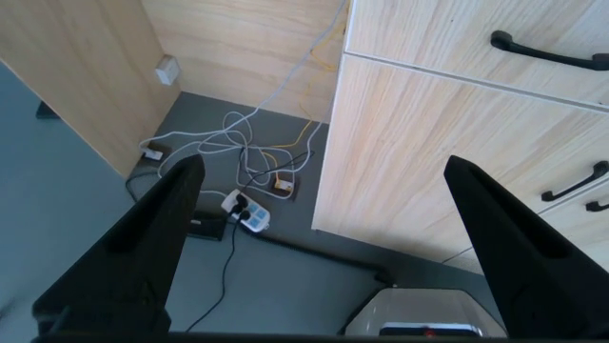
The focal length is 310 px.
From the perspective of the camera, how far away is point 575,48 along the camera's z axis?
1.108 ft

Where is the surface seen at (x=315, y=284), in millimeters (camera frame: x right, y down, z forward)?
(33, 343, 973)

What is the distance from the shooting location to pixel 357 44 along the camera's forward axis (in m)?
0.40

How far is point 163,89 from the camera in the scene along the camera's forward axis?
3.786 ft

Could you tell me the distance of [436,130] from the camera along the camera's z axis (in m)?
0.49

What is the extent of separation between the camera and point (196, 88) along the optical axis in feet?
4.05

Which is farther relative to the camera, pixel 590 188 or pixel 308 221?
pixel 308 221

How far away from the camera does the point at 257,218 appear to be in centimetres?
104.0

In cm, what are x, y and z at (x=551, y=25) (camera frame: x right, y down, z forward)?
(25.2, -15.1, 32.3)

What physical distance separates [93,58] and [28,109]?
614 mm

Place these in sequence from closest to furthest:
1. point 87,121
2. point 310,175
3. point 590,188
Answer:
point 590,188 < point 87,121 < point 310,175

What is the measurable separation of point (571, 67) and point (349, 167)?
0.37 m

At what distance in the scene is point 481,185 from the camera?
0.340ft

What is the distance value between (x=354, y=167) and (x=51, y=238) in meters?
0.98

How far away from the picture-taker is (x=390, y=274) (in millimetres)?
1000

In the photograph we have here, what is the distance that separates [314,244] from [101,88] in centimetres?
78.8

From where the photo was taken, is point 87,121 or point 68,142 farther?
point 68,142

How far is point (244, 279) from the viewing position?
3.167 feet

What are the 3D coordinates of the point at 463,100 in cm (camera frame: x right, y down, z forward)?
(21.8, -10.0, 43.1)

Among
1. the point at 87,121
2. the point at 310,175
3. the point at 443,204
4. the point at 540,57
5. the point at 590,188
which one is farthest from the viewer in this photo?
the point at 310,175

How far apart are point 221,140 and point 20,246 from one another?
695 mm

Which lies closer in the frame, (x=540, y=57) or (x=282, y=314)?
(x=540, y=57)

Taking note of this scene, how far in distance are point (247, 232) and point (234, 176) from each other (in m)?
0.21
